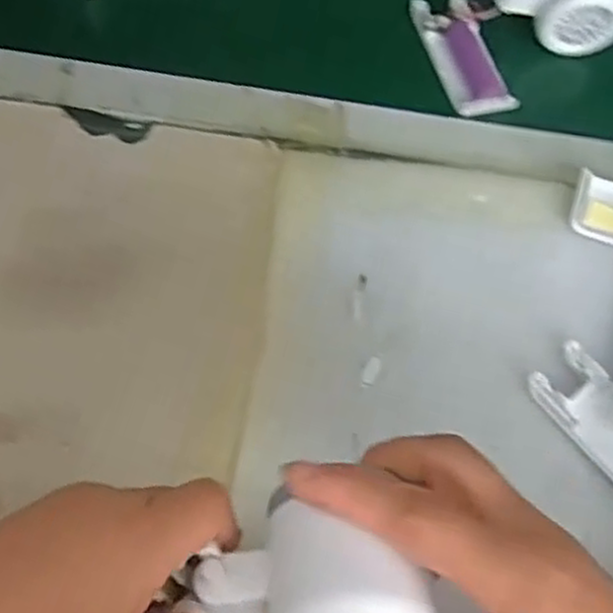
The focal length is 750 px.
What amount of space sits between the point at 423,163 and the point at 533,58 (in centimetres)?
14.1

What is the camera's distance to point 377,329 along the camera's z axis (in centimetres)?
43.4

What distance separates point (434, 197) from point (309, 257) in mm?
89

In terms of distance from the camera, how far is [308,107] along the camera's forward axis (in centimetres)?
49.3

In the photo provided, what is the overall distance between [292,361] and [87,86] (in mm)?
233

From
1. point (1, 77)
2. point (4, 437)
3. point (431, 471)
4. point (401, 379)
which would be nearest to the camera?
point (431, 471)

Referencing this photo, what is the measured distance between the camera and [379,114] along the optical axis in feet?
1.627

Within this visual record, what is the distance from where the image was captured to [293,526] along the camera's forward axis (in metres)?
0.279

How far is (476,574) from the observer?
0.798 feet

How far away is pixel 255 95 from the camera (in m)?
0.494

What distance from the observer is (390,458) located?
0.287 metres

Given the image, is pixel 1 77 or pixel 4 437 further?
pixel 1 77

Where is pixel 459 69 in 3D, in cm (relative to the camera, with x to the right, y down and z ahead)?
(10.5, -16.3, 51.6)

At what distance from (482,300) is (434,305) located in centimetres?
2.8

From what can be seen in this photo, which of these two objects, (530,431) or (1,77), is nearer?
(530,431)

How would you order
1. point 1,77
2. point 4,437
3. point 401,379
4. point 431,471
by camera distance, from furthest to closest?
point 1,77 > point 401,379 > point 4,437 > point 431,471

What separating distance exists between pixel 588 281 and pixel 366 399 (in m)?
0.148

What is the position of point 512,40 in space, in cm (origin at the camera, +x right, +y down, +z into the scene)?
(14.8, -19.1, 54.1)

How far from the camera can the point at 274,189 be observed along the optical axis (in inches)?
18.24

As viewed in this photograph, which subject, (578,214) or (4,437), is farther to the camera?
(578,214)

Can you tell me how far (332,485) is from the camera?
0.863ft

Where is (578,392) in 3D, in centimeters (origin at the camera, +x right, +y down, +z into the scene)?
(14.5, 4.5, 42.2)

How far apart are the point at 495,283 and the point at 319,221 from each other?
4.29 inches
